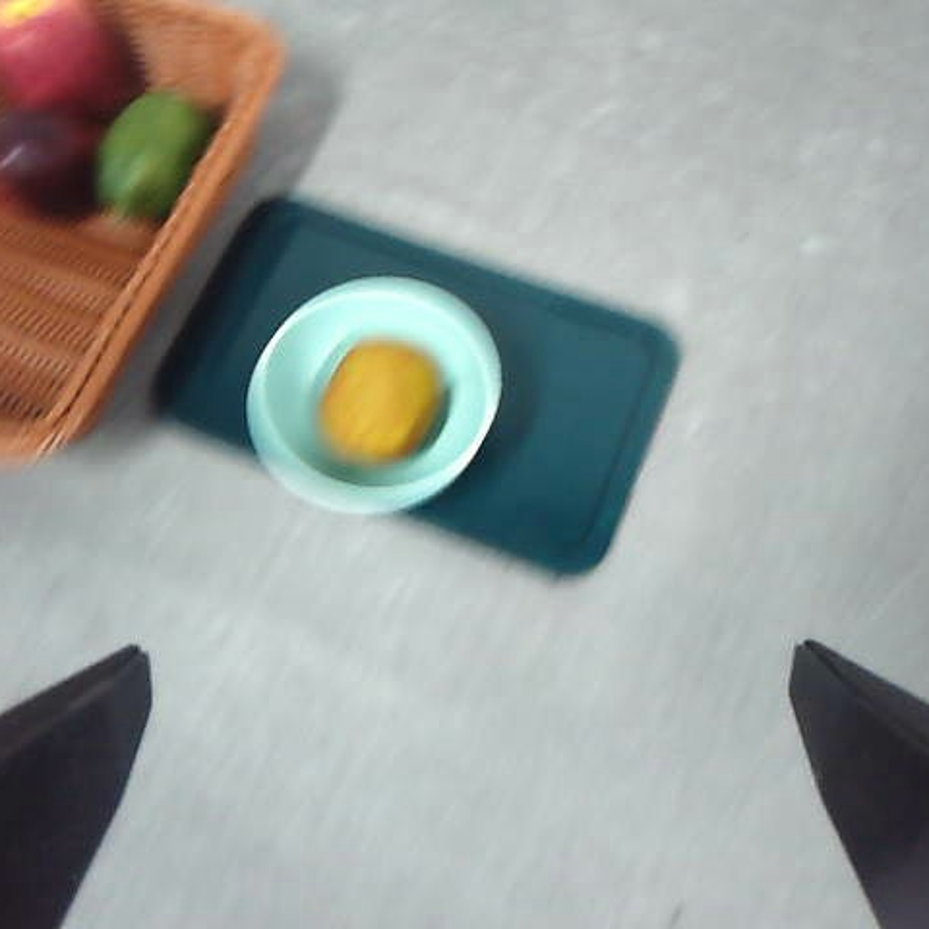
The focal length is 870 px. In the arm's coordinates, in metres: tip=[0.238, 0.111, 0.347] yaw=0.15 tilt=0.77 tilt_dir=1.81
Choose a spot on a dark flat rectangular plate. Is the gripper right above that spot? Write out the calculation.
Dark flat rectangular plate: pixel (581, 415)
Going straight down, the gripper lands at: (522, 783)
Gap right in the picture ≈ 0.036 m
Gap up in the picture ≈ 0.191 m
Picture right, in the arm's axes = (cos(yaw), sin(yaw)) = (cos(0.15), sin(0.15)) = (0.989, 0.149)
Picture up, in the arm's axes = (-sin(yaw), cos(yaw)) = (-0.149, 0.989)
Move = gap right × picture right + gap up × picture up = 0.036 × (0.989, 0.149) + 0.191 × (-0.149, 0.989) = (0.007, 0.194) m
New position = tip + move = (0.238, 0.111) + (0.007, 0.194) = (0.245, 0.305) m
Distance to move = √(0.007² + 0.194²) = 0.194 m
Lined up (within 0.02 m)? 0.194 ≥ 0.02, so no
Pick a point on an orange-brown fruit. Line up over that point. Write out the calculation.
Orange-brown fruit: pixel (380, 401)
Going straight down, the gripper lands at: (522, 783)
Gap right in the picture ≈ -0.068 m
Gap up in the picture ≈ 0.177 m
Picture right, in the arm's axes = (cos(yaw), sin(yaw)) = (cos(0.15), sin(0.15)) = (0.989, 0.149)
Picture up, in the arm's axes = (-sin(yaw), cos(yaw)) = (-0.149, 0.989)
Move = gap right × picture right + gap up × picture up = -0.068 × (0.989, 0.149) + 0.177 × (-0.149, 0.989) = (-0.094, 0.165) m
New position = tip + move = (0.238, 0.111) + (-0.094, 0.165) = (0.144, 0.276) m
Distance to move = √((-0.094)² + 0.165²) = 0.190 m
Already lined up (within 0.02 m)? 0.190 ≥ 0.02, so no
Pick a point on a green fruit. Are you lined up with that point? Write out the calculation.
Green fruit: pixel (149, 153)
Going straight down, the gripper lands at: (522, 783)
Gap right in the picture ≈ -0.197 m
Gap up in the picture ≈ 0.318 m
Picture right, in the arm's axes = (cos(yaw), sin(yaw)) = (cos(0.15), sin(0.15)) = (0.989, 0.149)
Picture up, in the arm's axes = (-sin(yaw), cos(yaw)) = (-0.149, 0.989)
Move = gap right × picture right + gap up × picture up = -0.197 × (0.989, 0.149) + 0.318 × (-0.149, 0.989) = (-0.242, 0.285) m
New position = tip + move = (0.238, 0.111) + (-0.242, 0.285) = (-0.004, 0.396) m
Distance to move = √((-0.242)² + 0.285²) = 0.374 m
Lined up (within 0.02 m)? 0.374 ≥ 0.02, so no
